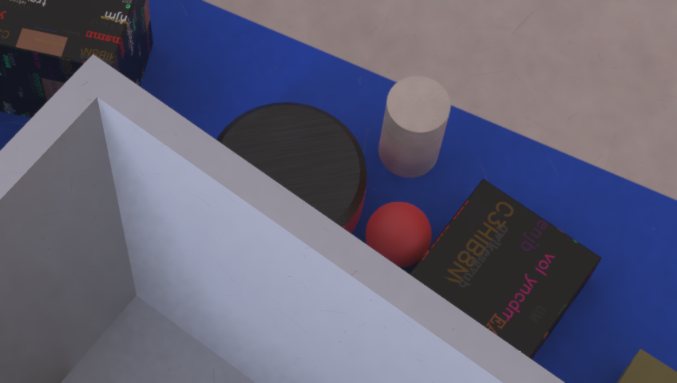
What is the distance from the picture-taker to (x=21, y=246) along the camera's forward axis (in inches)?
23.33

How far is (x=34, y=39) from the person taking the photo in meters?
0.741

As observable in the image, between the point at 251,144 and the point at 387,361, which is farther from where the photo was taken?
the point at 251,144

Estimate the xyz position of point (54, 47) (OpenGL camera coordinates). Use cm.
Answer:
(-14.5, 7.3, -74.0)

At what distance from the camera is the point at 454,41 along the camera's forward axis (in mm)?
1772

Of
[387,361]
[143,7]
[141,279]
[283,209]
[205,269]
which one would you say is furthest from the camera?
[143,7]

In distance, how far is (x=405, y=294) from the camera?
0.540m

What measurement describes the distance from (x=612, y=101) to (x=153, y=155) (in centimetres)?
124.1

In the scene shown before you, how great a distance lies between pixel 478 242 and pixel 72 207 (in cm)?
23.7

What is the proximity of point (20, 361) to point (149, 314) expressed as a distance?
0.335 ft

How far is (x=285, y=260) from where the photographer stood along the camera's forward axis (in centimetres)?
57.6

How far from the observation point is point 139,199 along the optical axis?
0.635m

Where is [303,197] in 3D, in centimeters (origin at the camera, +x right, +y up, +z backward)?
(-1.8, -0.3, -75.9)

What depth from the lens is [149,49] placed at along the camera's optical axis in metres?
0.826

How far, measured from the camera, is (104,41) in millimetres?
743

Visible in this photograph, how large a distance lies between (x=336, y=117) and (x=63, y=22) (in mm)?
164

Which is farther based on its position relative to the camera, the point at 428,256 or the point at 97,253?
the point at 428,256
